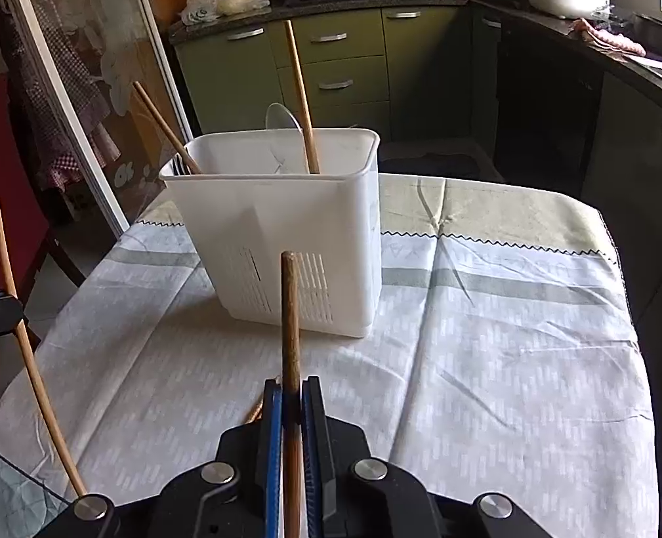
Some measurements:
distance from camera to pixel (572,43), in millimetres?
822 mm.

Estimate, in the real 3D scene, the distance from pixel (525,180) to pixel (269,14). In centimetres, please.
117.8 cm.

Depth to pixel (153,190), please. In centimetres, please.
122.2 cm.

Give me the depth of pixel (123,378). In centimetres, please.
32.4 cm.

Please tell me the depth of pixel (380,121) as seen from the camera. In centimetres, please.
177.8 cm.

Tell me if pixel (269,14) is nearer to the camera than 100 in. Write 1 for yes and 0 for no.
1

